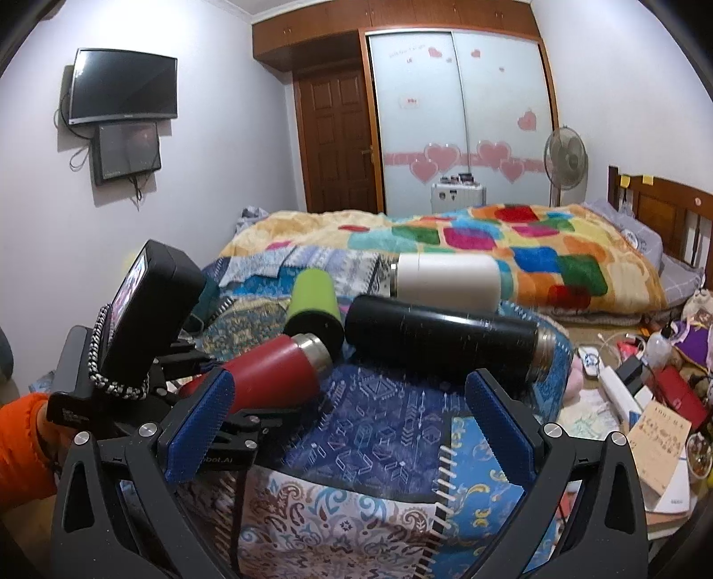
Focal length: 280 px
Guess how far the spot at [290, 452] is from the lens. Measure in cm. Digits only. 18.4
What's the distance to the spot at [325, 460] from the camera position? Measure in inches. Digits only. 6.9
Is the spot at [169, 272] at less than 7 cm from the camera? nope
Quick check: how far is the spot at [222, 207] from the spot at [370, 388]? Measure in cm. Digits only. 189.8
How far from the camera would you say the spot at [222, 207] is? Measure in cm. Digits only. 175.1
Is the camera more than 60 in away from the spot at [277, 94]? yep
